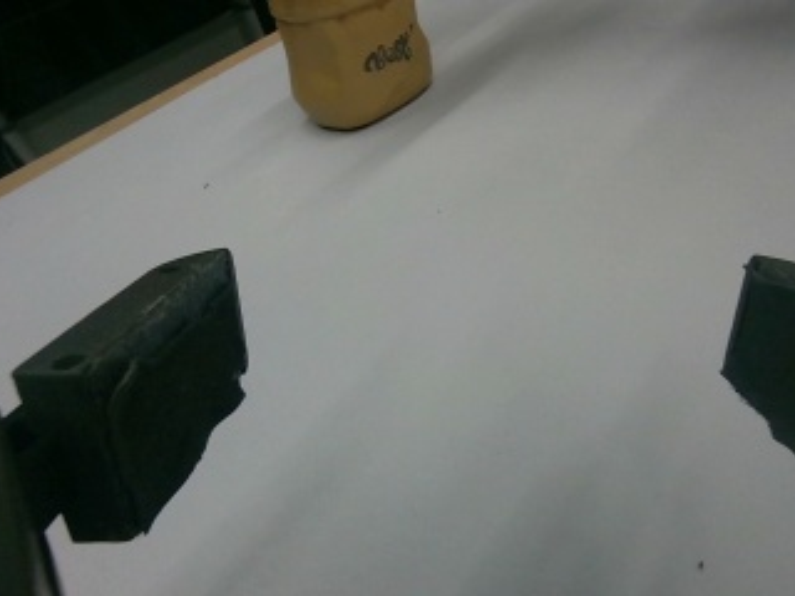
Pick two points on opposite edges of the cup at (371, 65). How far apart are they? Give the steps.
Real size ≈ 8.0 cm
Edges: (289, 65), (431, 65)
Size in pixels = 431 − 289 = 142 px
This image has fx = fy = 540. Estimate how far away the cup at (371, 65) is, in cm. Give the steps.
Depth = focal length × real size ÷ size in pixels = 540 × 8.0 ÷ 142 = 30.4 cm
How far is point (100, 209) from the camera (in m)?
0.305
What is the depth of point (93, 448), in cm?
6.5
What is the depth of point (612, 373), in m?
0.162
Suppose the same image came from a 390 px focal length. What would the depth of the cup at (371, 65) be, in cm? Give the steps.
Depth = focal length × real size ÷ size in pixels = 390 × 8.0 ÷ 142 = 22.0 cm
